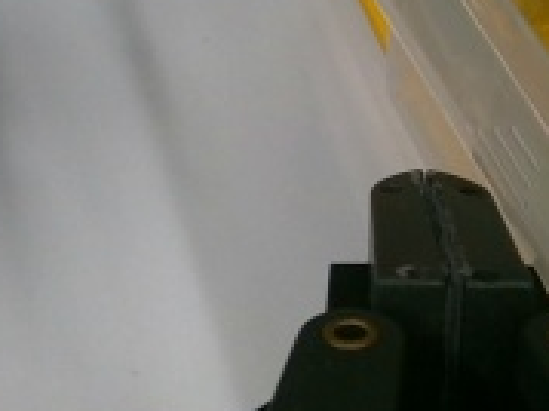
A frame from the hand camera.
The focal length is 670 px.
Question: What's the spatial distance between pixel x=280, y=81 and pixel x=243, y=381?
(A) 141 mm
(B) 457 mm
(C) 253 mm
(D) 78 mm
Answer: (A)

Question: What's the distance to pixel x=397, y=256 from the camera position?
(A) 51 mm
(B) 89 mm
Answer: (B)

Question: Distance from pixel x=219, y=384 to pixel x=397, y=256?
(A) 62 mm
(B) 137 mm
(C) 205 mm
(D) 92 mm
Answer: (C)

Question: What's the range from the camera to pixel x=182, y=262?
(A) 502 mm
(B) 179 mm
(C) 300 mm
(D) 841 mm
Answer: (C)

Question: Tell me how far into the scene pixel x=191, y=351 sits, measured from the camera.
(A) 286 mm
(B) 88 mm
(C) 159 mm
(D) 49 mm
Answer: (A)

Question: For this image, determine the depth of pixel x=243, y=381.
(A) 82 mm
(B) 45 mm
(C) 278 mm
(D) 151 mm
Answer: (C)

